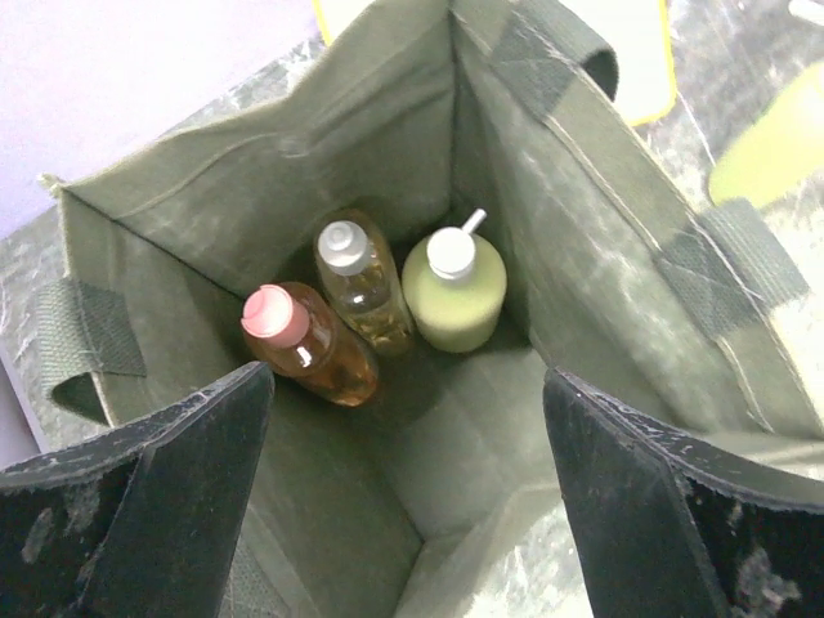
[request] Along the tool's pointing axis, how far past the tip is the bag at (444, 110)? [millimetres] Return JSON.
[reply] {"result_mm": 209}
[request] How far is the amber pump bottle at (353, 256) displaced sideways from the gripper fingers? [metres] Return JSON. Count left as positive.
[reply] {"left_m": 0.038}
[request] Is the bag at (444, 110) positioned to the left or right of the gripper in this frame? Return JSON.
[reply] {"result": "right"}
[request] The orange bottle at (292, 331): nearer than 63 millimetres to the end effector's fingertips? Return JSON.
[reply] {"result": false}
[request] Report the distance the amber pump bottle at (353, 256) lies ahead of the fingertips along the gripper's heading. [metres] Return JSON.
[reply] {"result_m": 0.141}
